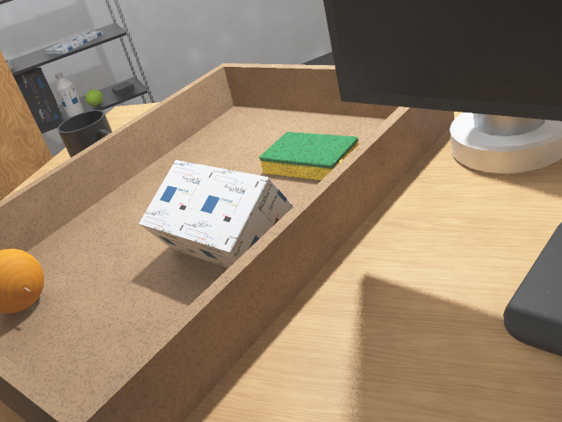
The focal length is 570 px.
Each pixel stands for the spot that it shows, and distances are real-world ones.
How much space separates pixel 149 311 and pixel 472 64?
0.38m

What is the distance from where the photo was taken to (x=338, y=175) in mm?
573

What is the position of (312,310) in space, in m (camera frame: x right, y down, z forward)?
(0.029, 0.092, 0.530)

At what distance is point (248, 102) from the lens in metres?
0.97

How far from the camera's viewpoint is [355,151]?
1.989 ft

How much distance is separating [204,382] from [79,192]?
1.363ft

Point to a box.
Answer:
(213, 211)

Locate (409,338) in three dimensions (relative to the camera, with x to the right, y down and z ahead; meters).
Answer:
(0.106, 0.105, 0.478)

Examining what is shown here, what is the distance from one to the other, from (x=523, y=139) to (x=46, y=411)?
1.748 feet

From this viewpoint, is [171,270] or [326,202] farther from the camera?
[171,270]

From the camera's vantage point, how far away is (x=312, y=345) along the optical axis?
1.620 ft

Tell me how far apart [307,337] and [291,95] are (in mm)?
492

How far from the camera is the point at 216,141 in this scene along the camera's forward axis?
0.88 m

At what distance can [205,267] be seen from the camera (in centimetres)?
61.7

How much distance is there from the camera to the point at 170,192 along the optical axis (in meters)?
0.61

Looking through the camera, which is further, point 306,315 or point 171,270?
point 171,270

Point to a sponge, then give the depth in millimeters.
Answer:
(306, 155), 723 millimeters

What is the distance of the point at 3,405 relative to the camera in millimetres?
513
